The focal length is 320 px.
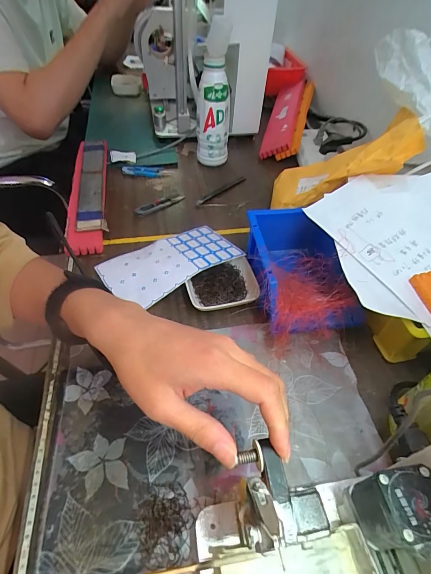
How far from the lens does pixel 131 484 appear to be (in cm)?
31.0

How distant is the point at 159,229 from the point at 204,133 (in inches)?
9.66

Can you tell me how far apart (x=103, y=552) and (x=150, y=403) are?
0.546 feet

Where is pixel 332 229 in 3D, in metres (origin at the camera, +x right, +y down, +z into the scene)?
(0.154, -0.076, 0.427)

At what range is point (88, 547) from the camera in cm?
27.7

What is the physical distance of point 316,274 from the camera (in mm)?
412

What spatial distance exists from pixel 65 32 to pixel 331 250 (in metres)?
0.953

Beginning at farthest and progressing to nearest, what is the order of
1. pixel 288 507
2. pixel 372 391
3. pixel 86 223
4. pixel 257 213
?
1. pixel 86 223
2. pixel 257 213
3. pixel 372 391
4. pixel 288 507

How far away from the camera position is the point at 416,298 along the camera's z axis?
0.369m

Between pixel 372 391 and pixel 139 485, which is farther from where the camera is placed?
pixel 372 391

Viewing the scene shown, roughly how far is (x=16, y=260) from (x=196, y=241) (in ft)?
0.862

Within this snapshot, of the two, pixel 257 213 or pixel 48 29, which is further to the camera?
pixel 48 29

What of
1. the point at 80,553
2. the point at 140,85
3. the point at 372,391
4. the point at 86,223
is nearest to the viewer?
the point at 80,553

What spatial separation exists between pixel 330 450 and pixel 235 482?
10.5 cm

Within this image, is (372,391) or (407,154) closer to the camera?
(372,391)

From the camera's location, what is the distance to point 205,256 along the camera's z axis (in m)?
0.494

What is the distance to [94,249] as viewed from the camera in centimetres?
50.9

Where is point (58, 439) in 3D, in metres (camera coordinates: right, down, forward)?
(-0.161, 0.156, 0.332)

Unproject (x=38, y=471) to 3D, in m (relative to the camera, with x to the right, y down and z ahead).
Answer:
(-0.170, 0.177, 0.312)

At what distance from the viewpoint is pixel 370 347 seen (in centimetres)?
42.4

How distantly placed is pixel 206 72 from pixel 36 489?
2.265 ft

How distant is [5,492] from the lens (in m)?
0.377

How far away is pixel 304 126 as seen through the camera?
0.814 meters
